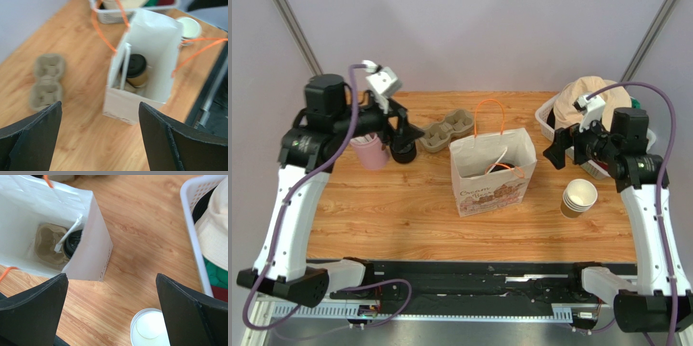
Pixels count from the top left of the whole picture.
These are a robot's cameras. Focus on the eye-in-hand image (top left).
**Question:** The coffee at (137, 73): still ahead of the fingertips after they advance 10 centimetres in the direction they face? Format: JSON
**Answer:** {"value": true}

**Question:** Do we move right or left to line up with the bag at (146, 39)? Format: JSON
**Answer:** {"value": "right"}

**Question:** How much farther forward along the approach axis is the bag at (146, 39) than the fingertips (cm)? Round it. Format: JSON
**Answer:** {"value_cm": 30}

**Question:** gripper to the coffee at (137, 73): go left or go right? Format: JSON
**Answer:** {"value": "right"}

